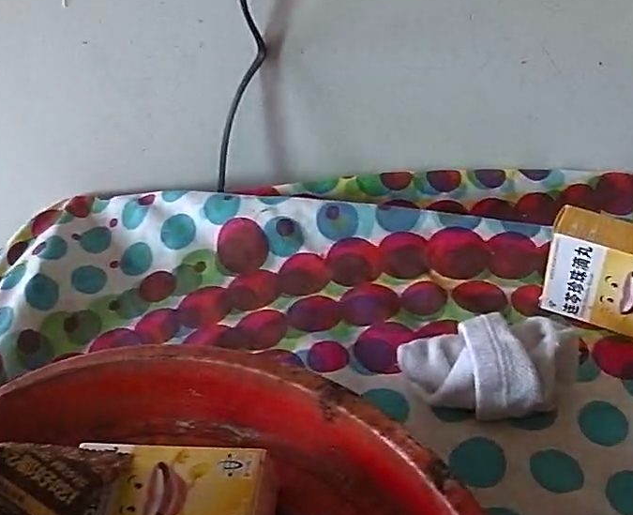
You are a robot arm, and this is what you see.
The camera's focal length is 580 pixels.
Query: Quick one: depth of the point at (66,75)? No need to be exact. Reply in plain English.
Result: Along the camera's viewing axis, the point at (66,75) is 36 cm out.
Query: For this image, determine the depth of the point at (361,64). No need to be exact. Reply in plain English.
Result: Relative to the camera, the point at (361,64) sits at a depth of 35 cm.
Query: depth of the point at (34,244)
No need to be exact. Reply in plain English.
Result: The distance from the camera to the point at (34,244) is 37 cm.
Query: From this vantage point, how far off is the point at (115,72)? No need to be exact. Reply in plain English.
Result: Along the camera's viewing axis, the point at (115,72) is 36 cm out.
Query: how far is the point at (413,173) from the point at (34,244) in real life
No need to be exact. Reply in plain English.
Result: The direct distance between the point at (34,244) and the point at (413,173) works out to 26 cm.
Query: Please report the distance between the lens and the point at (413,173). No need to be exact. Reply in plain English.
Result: Seen from the camera, the point at (413,173) lies at a depth of 37 cm.
